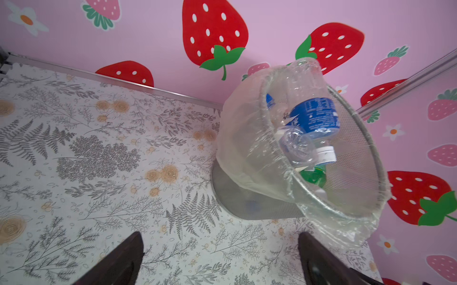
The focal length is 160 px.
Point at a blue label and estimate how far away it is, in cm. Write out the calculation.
Location: (315, 113)
Endpoints: (310, 99), (314, 130)
Span in the image = √((314 - 310)² + (130 - 99)²) = 31 px
True span ≈ 4.6 cm
Depth = focal length · true span / span in the image = 160 · 4.6 / 31 = 23.7 cm
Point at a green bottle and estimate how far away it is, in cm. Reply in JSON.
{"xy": [313, 175], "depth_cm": 31.9}
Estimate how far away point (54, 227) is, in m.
0.30
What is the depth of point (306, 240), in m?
0.09
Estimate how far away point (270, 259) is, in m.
0.43
